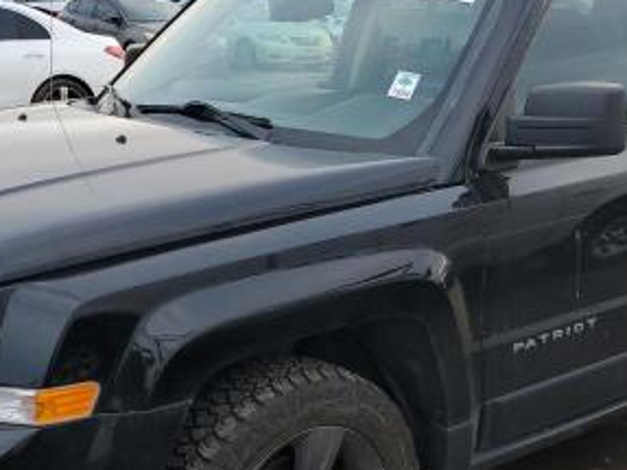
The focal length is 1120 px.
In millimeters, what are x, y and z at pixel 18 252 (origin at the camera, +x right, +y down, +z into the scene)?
(-601, 37, 2301)

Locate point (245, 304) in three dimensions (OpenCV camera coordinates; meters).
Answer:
(-0.15, 0.15, 2.47)

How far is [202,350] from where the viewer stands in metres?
2.44

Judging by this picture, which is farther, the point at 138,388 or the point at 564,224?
the point at 564,224

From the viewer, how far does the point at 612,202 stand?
3.31 meters

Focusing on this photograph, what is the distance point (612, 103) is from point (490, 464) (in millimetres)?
1085

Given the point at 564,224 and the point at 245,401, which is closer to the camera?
the point at 245,401

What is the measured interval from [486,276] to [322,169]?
55 cm

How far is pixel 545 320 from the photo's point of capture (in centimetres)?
319

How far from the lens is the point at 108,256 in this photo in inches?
93.4

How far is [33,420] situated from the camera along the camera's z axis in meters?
2.26

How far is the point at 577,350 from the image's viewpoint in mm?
3330

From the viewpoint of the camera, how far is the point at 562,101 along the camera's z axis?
9.29 feet

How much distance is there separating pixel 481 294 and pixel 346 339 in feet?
1.30

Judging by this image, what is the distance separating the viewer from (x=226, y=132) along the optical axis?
3.26 metres

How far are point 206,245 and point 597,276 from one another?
4.49 ft

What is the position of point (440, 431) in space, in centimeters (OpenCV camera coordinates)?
(34, 53, 300)

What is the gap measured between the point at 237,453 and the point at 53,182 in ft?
2.55

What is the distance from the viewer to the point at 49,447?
89.1 inches

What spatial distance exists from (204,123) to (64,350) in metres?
1.27

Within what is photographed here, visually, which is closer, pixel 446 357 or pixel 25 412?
pixel 25 412
